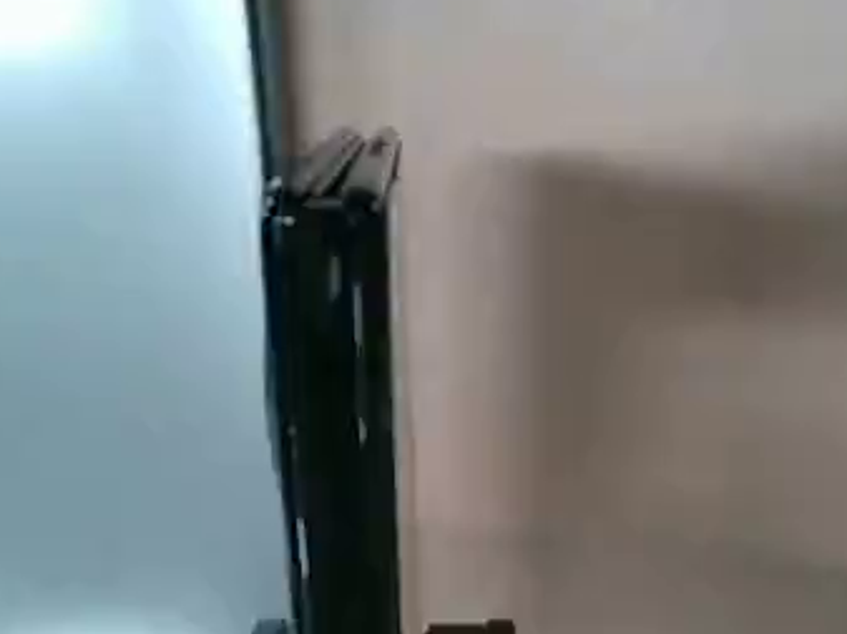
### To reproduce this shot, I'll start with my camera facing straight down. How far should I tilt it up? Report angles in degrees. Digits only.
29

